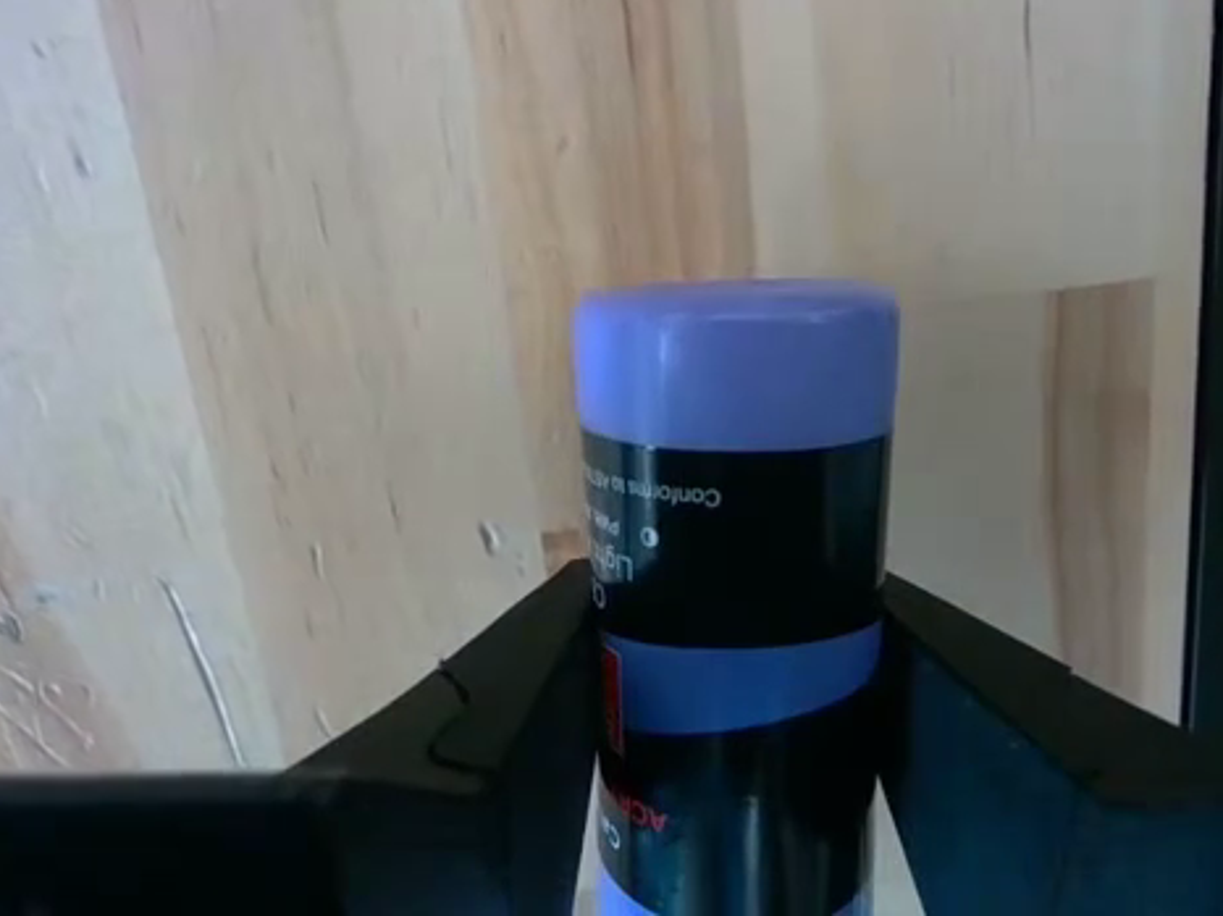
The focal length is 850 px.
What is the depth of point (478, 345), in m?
0.116
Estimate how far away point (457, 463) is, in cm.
11.9
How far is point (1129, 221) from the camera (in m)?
0.117
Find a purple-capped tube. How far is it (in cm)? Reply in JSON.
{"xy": [738, 602], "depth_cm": 8.0}
